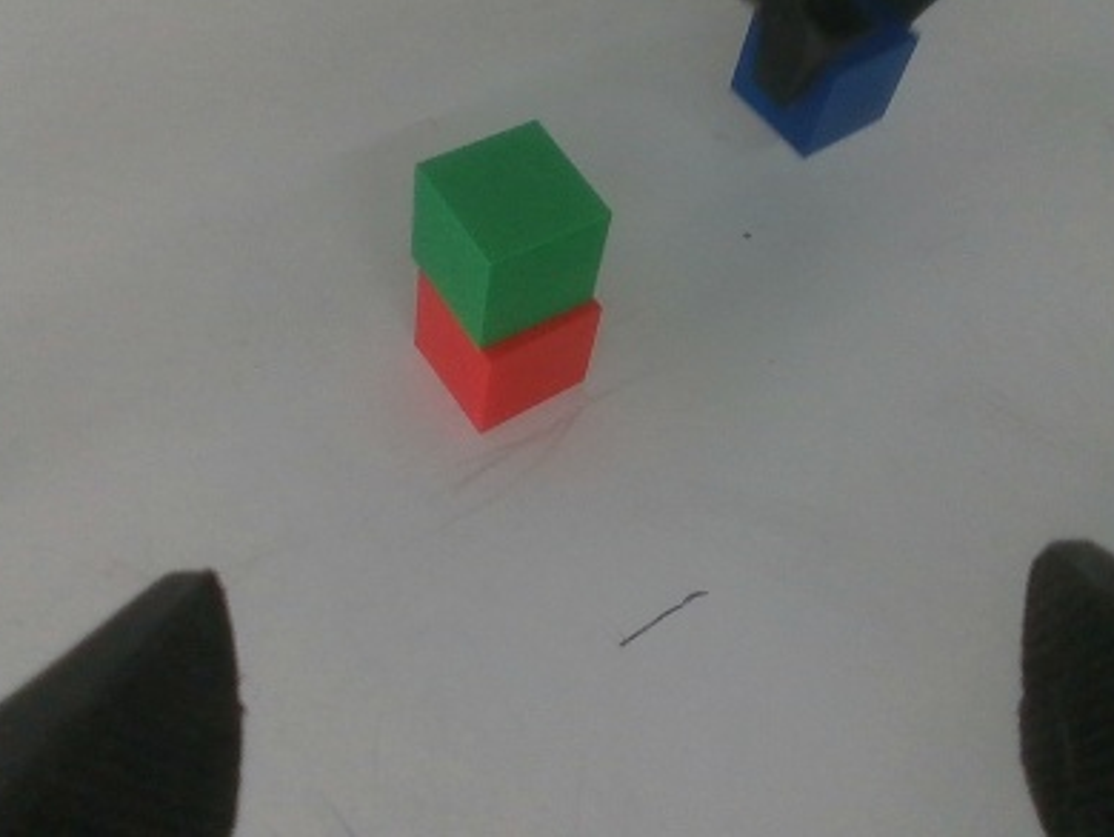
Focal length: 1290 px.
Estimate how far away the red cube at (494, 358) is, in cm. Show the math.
True size ≈ 6.8 cm
Edge pixels: (417, 347), (583, 372)
Size in the image = √((583 − 417)² + (372 − 347)²) = 168 px
Depth = focal length × true size ÷ size in the image = 1290 × 6.8 ÷ 168 = 52.2 cm
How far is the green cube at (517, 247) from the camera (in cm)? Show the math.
True size ≈ 6.9 cm
Edge pixels: (471, 146), (550, 318)
Size in the image = √((550 − 471)² + (318 − 146)²) = 189 px
Depth = focal length × true size ÷ size in the image = 1290 × 6.9 ÷ 189 = 47.1 cm
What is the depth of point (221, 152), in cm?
60.3
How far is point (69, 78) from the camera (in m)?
0.62
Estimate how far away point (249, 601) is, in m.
0.47
